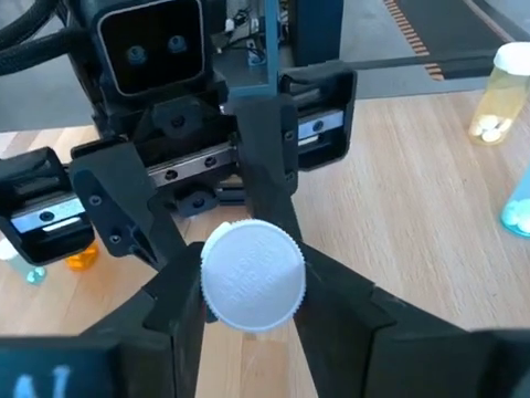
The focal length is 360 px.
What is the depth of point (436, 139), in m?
0.26
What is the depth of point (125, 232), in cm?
16.9
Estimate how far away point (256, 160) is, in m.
0.15
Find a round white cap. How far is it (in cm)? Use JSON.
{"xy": [252, 275], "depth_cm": 8.5}
